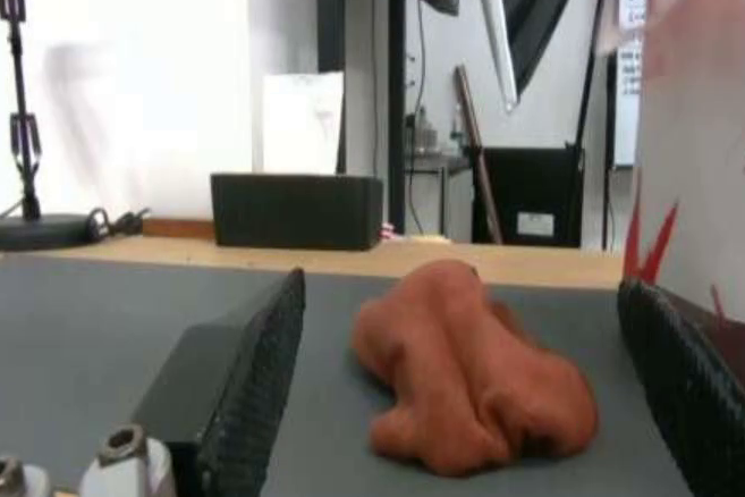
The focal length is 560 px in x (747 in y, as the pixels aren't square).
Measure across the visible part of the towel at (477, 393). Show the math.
Actual size ≈ 11.8 cm
Edges: (452, 259), (491, 468)
Size in pixels = √((491 − 452)² + (468 − 259)²) = 213 px
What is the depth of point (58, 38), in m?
0.930
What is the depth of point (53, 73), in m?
0.942
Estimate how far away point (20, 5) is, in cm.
81.8
